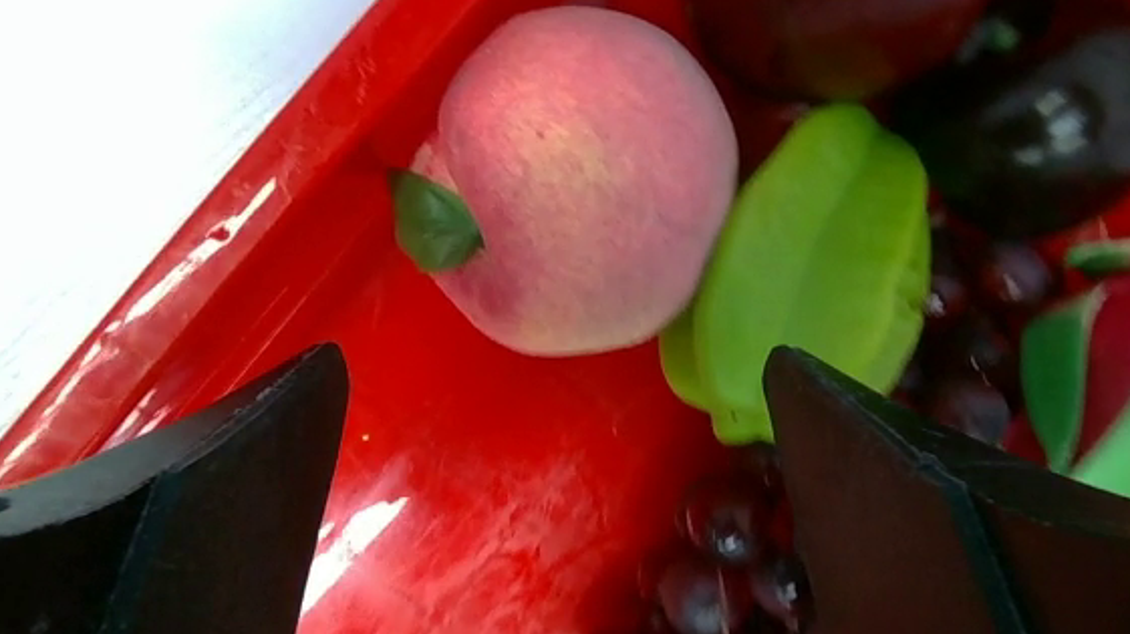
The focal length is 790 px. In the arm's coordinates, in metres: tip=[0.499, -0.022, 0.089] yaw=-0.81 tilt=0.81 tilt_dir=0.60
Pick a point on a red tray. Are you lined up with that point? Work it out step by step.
Red tray: pixel (508, 484)
Where the gripper would land if lowered vertically: (553, 363)
Error right in the picture: about -0.002 m
Error up in the picture: about -0.046 m
Picture right, in the arm's axes = (cos(yaw), sin(yaw)) = (cos(-0.81), sin(-0.81)) = (0.689, -0.724)
Picture up, in the arm's axes = (-sin(yaw), cos(yaw)) = (0.724, 0.689)
Move = error right * picture right + error up * picture up = -0.002 * (0.689, -0.724) + (-0.046) * (0.724, 0.689) = (-0.035, -0.030) m
Goal = tip + move = (0.499, -0.022) + (-0.035, -0.030) = (0.464, -0.052) m
Distance to move = sqrt((-0.035)^2 + (-0.030)^2) = 0.046 m
Lined up (within 0.02 m)? 0.046 >= 0.02, so no
